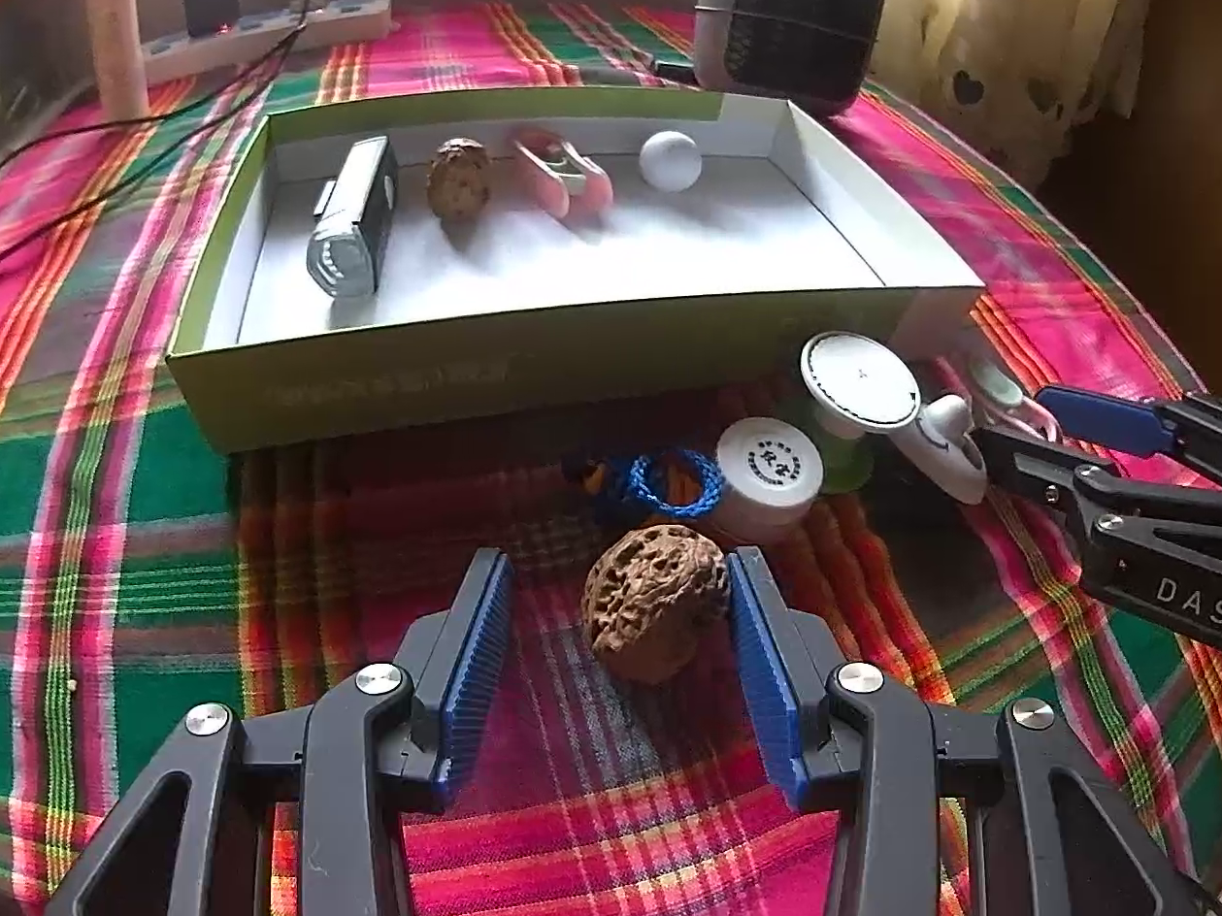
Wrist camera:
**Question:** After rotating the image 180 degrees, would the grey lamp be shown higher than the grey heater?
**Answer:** yes

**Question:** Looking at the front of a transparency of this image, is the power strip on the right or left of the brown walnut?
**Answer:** left

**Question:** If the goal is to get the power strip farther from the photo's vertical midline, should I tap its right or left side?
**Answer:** right

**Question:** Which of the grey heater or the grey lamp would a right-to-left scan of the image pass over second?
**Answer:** the grey lamp

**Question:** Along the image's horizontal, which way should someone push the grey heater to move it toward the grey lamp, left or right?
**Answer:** left

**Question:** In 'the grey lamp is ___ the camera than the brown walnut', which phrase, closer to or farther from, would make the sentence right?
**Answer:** farther from

